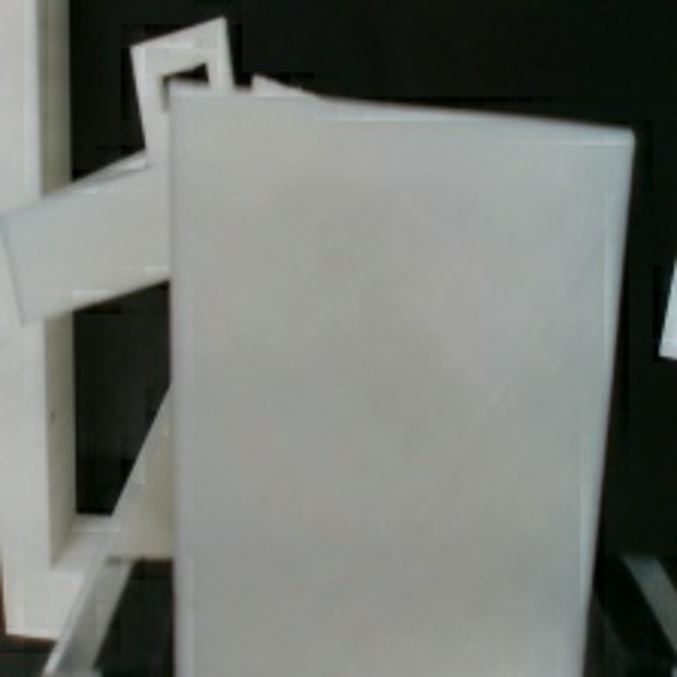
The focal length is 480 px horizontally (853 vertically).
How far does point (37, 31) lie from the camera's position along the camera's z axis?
179 mm

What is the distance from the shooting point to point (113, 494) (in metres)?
0.236

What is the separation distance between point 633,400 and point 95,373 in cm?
28.3

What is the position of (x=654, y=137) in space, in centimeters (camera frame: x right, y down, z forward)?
(16.0, -5.7, 24.6)

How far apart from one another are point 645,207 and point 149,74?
24.8cm

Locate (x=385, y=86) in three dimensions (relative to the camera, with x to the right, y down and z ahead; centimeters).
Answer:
(2.0, -6.5, 22.4)

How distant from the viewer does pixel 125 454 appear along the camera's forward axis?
0.768ft

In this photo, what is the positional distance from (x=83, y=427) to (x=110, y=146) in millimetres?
77

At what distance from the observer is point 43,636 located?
216 mm

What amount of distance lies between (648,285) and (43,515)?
1.000 feet

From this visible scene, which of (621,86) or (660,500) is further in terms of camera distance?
(660,500)

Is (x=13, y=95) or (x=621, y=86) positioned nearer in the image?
(x=13, y=95)

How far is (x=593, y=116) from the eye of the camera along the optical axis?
0.790 ft

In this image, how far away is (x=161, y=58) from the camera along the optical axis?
0.210m

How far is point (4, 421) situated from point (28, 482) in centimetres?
1.7

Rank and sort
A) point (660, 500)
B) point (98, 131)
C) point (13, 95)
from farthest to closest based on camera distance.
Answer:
point (660, 500)
point (98, 131)
point (13, 95)

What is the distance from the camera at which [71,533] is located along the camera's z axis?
223 millimetres

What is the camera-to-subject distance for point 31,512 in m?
0.206

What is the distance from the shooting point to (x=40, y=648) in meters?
0.242

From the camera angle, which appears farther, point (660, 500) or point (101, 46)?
point (660, 500)

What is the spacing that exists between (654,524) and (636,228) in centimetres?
10.4

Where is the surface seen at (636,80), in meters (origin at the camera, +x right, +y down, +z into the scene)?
(0.147, -0.072, 0.240)

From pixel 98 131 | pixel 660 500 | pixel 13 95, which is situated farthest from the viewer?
pixel 660 500
